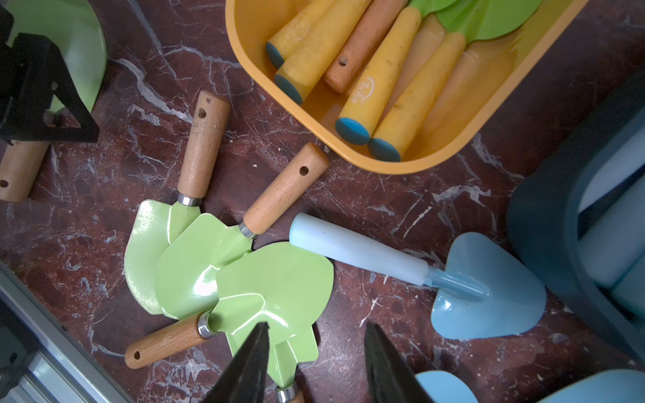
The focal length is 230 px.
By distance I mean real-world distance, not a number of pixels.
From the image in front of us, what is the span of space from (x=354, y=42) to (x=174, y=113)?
6.77 inches

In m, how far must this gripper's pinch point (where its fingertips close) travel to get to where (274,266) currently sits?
0.106

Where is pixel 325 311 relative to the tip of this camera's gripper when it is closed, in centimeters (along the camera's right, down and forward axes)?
(0.8, 3.7, 10.1)

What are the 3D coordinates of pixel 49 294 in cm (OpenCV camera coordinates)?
(-27.3, 8.8, 23.2)

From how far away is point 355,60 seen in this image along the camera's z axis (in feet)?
0.563

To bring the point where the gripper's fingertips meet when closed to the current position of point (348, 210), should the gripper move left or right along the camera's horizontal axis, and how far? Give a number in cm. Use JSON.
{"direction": "right", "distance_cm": 2.7}

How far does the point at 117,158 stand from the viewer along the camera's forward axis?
22.2 cm

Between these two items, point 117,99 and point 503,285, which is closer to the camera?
point 503,285

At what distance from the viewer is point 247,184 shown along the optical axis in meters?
0.206

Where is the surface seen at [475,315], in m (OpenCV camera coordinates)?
(0.113, 0.074, 0.160)

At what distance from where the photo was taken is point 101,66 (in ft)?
0.723

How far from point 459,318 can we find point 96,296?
32.7 cm

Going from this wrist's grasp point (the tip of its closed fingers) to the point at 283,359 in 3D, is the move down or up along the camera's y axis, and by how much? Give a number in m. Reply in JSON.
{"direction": "down", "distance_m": 0.073}

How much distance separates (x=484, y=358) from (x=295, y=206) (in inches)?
7.46

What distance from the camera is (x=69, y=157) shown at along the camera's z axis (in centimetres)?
22.9

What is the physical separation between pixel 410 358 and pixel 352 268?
0.082 m

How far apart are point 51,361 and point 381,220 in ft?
1.159

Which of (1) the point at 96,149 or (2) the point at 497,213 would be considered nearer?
(2) the point at 497,213

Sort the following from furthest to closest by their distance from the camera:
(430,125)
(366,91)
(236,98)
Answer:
(236,98)
(430,125)
(366,91)

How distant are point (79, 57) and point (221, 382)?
31.4 centimetres

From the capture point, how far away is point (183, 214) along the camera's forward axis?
202 millimetres

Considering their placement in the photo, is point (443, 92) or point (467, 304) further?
point (443, 92)

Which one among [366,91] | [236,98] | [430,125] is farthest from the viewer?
[236,98]

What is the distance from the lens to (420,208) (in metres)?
0.185

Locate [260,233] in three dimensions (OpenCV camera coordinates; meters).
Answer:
(-0.047, 0.025, 0.194)

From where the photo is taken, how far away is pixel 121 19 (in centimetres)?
22.1

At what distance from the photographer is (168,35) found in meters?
0.214
